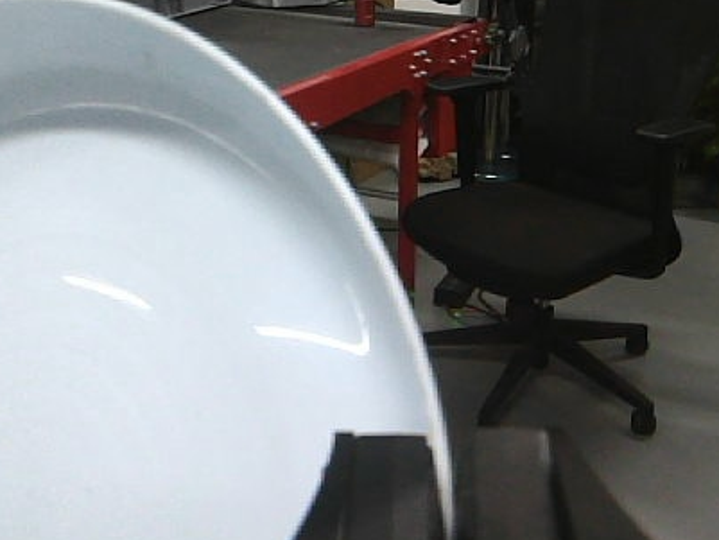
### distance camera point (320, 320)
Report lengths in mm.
160 mm

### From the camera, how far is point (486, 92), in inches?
81.3 in

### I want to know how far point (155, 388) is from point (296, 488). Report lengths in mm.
33 mm

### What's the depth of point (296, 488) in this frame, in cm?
15.7 cm

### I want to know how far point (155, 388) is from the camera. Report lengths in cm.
16.9 cm

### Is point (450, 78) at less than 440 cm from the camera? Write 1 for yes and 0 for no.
1

